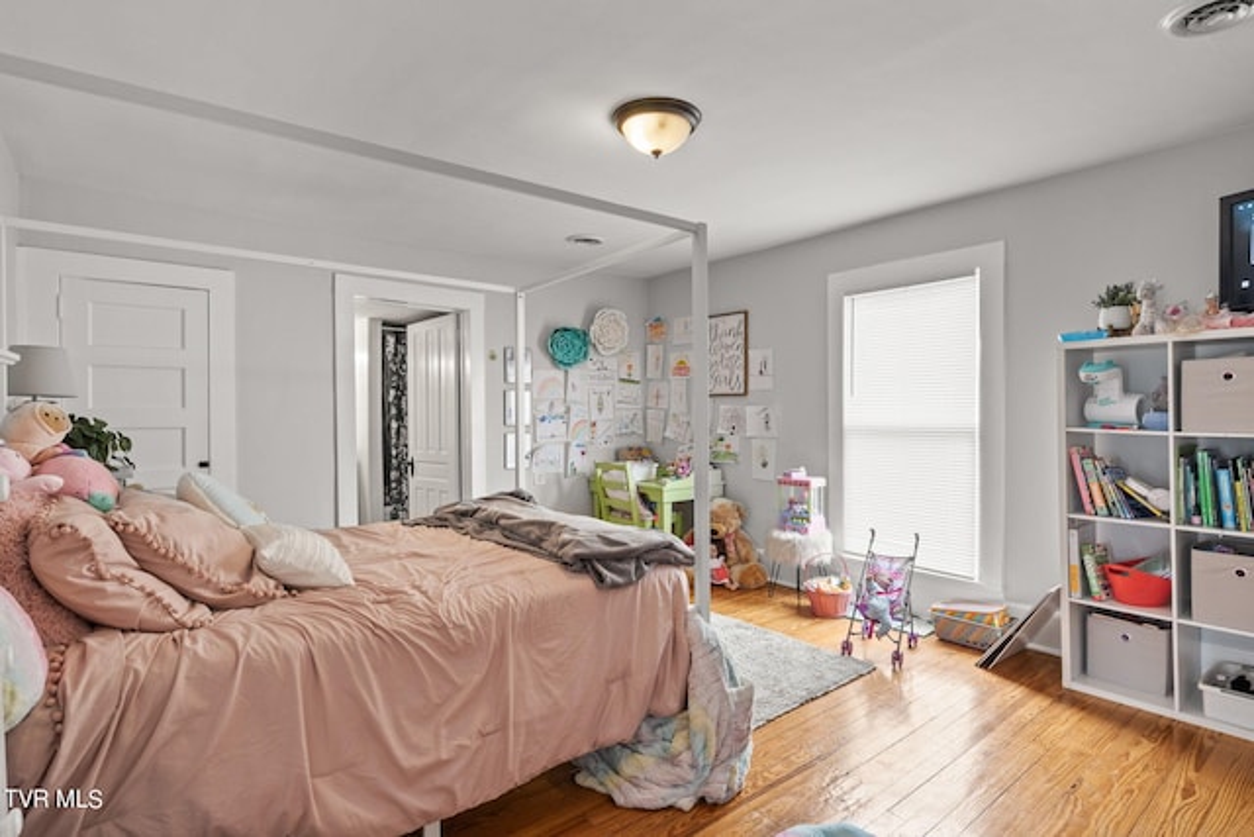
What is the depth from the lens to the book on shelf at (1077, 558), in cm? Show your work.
Opposite edges: (1074, 526), (1078, 598)
Real span across the line of sight ≈ 32.0 cm
Span in the image = √((1078 - 1074)² + (598 - 526)²) = 72 px
Focal length ≈ 680 px
Distance = focal length × real span / span in the image = 680 × 32.0 / 72 = 302.2 cm
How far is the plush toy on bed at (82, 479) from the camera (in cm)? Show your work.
Opposite edges: (39, 456), (114, 507)
Real span across the line of sight ≈ 25.3 cm
Span in the image = √((114 - 39)² + (507 - 456)²) = 91 px
Distance = focal length × real span / span in the image = 680 × 25.3 / 91 = 189.1 cm
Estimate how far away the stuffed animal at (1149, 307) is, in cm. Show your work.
Opposite edges: (1150, 280), (1147, 335)
Real span across the line of sight ≈ 22.5 cm
Span in the image = √((1150 - 1147)² + (335 - 280)²) = 55 px
Distance = focal length × real span / span in the image = 680 × 22.5 / 55 = 278.2 cm
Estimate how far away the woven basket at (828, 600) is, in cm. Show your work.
Opposite edges: (804, 594), (853, 594)
Real span across the line of sight ≈ 28.7 cm
Span in the image = 853 - 804 = 49 px
Distance = focal length × real span / span in the image = 680 × 28.7 / 49 = 398.3 cm
